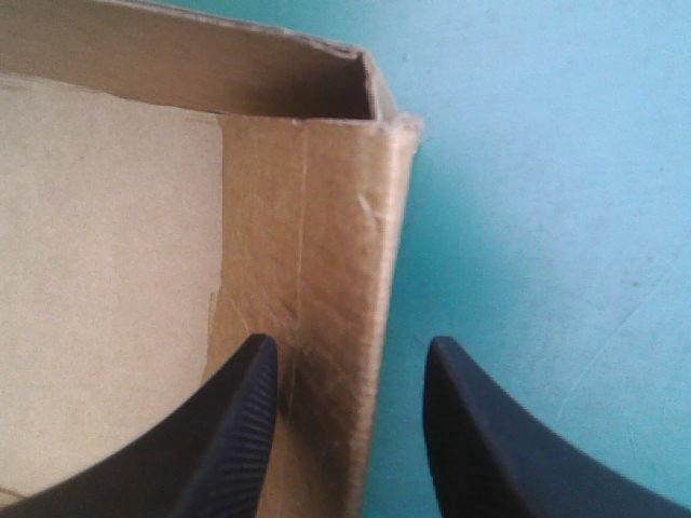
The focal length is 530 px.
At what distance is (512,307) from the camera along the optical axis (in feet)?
0.635

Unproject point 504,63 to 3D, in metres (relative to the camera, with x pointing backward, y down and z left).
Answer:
(-0.186, -0.059, -0.055)

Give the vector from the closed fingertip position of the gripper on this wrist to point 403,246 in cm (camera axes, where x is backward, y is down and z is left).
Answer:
(-7.5, -2.7, -2.0)

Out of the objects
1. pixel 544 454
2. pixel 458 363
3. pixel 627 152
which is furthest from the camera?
pixel 627 152

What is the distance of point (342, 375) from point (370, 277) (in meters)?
0.022

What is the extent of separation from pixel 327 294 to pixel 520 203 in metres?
0.107

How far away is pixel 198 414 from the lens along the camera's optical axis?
0.084 m

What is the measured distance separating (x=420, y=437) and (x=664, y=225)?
0.115 meters

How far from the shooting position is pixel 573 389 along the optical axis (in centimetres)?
19.3

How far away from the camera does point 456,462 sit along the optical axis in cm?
9.4

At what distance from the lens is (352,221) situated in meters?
0.097

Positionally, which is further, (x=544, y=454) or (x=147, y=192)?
(x=147, y=192)

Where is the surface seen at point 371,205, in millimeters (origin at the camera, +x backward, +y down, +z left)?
(-92, -5, -5)

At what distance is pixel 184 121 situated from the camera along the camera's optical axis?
20.1 cm

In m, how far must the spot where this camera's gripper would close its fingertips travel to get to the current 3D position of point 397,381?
0.086

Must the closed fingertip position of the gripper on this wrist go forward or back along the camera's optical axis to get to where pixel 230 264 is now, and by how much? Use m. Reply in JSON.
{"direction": "forward", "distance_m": 0.070}

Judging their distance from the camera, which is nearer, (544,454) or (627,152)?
(544,454)

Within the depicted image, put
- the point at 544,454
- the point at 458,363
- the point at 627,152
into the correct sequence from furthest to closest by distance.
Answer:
the point at 627,152, the point at 458,363, the point at 544,454

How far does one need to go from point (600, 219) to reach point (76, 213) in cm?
19.6

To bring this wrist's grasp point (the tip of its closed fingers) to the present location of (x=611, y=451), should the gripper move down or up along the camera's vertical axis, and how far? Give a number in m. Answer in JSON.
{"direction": "down", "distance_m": 0.046}

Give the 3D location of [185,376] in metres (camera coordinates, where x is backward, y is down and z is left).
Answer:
(-0.211, 0.056, 0.063)

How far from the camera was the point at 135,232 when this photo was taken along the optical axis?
0.684ft

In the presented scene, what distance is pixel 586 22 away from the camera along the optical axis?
18.0cm

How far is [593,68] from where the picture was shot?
18.1 centimetres

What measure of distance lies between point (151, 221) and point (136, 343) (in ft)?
0.162

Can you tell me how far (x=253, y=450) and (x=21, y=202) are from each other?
0.170 meters
